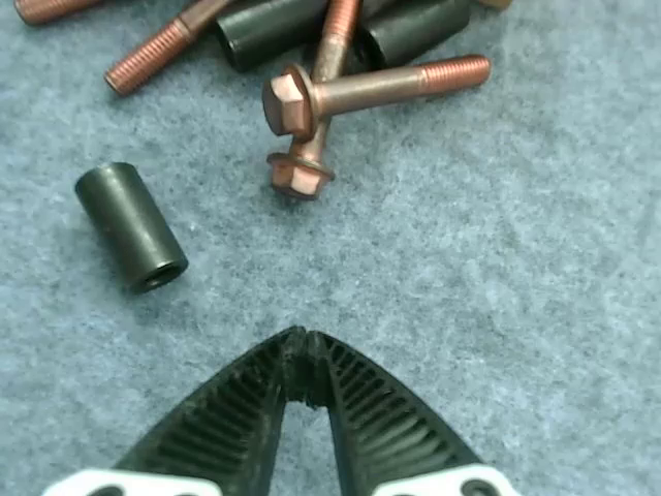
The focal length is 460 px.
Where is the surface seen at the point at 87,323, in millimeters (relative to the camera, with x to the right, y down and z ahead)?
(-74, 22, 136)

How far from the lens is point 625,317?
143 mm

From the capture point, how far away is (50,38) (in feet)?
0.493

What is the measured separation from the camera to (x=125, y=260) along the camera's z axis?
0.403 feet

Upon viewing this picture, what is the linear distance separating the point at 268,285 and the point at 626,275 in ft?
0.362

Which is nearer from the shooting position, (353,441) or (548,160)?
(353,441)

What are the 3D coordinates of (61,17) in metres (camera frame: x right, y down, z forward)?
(-0.091, -0.075, 0.151)

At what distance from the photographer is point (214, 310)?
0.453ft

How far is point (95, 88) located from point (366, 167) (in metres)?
0.089

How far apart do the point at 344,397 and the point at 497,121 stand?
0.337 ft

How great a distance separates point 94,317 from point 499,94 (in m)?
0.143

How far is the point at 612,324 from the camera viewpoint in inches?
5.59

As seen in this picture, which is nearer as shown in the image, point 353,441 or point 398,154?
point 353,441

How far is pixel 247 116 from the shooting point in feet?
0.487

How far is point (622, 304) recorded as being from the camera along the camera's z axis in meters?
0.143

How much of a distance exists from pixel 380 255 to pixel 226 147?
5.9 centimetres

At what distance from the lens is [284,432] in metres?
0.133

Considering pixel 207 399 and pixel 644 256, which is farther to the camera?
pixel 644 256

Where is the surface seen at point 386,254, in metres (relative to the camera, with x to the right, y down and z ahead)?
(0.014, 0.002, 0.143)

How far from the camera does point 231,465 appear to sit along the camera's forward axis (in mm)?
81

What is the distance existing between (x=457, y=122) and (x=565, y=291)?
2.47 inches
